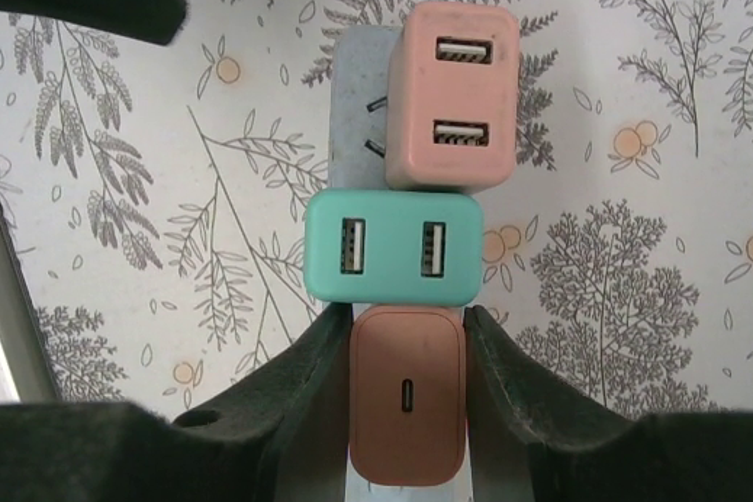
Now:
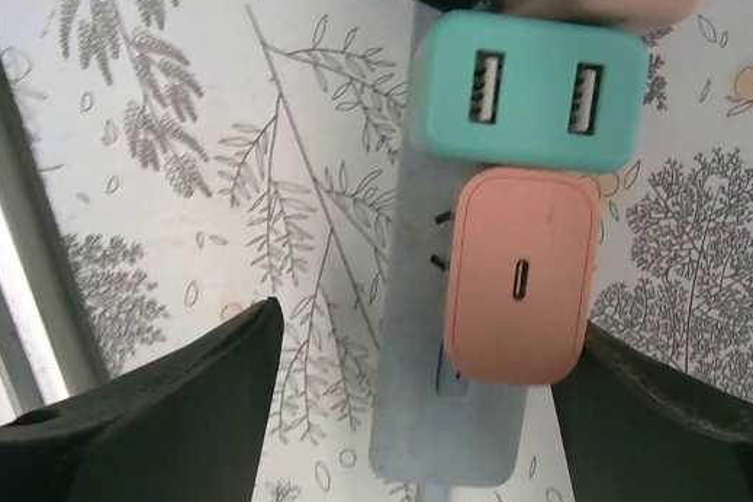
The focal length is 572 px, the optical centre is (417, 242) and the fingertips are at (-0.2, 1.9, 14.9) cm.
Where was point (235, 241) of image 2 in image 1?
[184, 306]
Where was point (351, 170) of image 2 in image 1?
[282, 238]
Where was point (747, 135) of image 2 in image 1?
[632, 187]
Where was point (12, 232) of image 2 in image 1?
out of view
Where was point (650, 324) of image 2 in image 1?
[566, 364]
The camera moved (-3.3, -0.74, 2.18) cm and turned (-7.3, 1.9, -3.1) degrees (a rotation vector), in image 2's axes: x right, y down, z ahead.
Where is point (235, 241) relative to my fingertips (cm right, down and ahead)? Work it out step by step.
Same point in image 1: (184, 306)
Lens distortion: small
Without the rotation = (184, 306) rotated by (7.3, -1.9, 3.1) degrees = (162, 220)
Parallax in x = 162 − 235 = -73 px
Pixels from centre = 162 − 417 = -255 px
Depth = (focal length × move right − pixels from centre × move ahead) ÷ parallax = (572 × (-3.3) − (-255) × 2.18) ÷ (-73) = (-1887.6 − (-555.9)) ÷ (-73) = -1331.7 ÷ (-73) = 18.2 cm
Right of the camera = (x − centre x) × depth ÷ focal length = (235 − 417) × 18.2 ÷ 572 = -5.8 cm
Down from the camera = (y − centre y) × depth ÷ focal length = (241 − 242) × 18.2 ÷ 572 = 0.0 cm
Offset = (right, down, depth) − fingertips = (-5.8, 0.0, 18.2) − (-0.2, 1.9, 14.9) = (-5.6, -1.9, 3.3) cm
Between the fingers? no
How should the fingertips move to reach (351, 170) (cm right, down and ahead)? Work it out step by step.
Same point in image 1: (282, 238)
Lens distortion: small
Without the rotation = (282, 238) rotated by (7.3, -1.9, 3.1) degrees = (263, 156)
Parallax in x = 263 − 351 = -88 px
Pixels from centre = 263 − 417 = -154 px
Depth = (focal length × move right − pixels from centre × move ahead) ÷ parallax = (572 × (-3.3) − (-154) × 2.18) ÷ (-88) = (-1887.6 − (-335.72)) ÷ (-88) = -1551.88 ÷ (-88) = 17.6 cm
Right of the camera = (x − centre x) × depth ÷ focal length = (351 − 417) × 17.6 ÷ 572 = -2.0 cm
Down from the camera = (y − centre y) × depth ÷ focal length = (170 − 242) × 17.6 ÷ 572 = -2.2 cm
Offset = (right, down, depth) − fingertips = (-2.0, -2.2, 17.6) − (-0.2, 1.9, 14.9) = (-1.8, -4.1, 2.7) cm
Between the fingers? no
